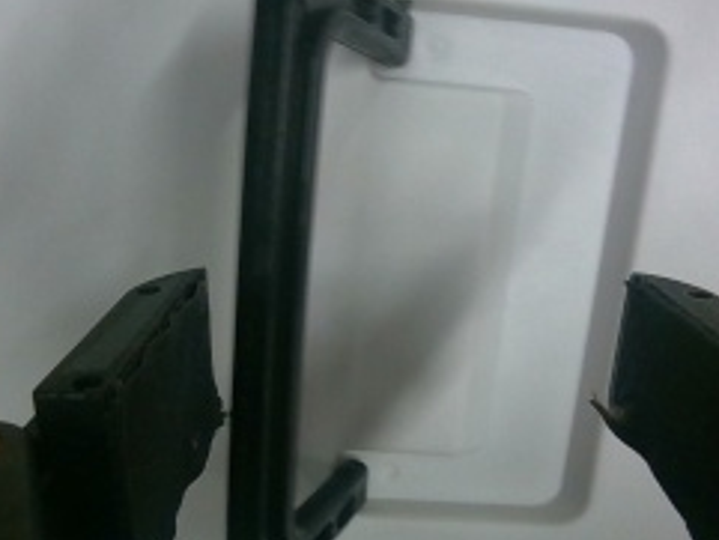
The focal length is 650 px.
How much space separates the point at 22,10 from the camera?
0.444ft

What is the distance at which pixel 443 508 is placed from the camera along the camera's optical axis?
0.153m

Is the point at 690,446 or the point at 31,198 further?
the point at 31,198

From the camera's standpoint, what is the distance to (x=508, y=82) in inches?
5.44

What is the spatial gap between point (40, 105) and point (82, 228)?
0.027 metres

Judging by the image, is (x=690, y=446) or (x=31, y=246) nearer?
(x=690, y=446)

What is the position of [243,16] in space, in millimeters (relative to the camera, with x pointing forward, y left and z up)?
(137, 24, 53)

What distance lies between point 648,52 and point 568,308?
0.057 m

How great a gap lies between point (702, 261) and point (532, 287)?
38 millimetres

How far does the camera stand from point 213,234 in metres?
0.145

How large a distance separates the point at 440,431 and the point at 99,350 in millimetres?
94

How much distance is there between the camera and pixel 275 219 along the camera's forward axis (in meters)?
0.093

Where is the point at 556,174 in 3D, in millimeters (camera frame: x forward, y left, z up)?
(142, -43, 21)

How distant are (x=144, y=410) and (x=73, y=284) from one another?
79 mm

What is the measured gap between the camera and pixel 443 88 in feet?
0.453

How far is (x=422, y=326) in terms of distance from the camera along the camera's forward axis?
0.146 m

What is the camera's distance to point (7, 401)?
5.87 inches

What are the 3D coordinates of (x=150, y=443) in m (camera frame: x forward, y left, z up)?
(0.077, 0.025, -0.021)

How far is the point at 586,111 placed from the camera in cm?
14.0

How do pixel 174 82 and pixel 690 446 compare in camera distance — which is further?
pixel 174 82

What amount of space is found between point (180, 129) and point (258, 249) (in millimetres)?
59
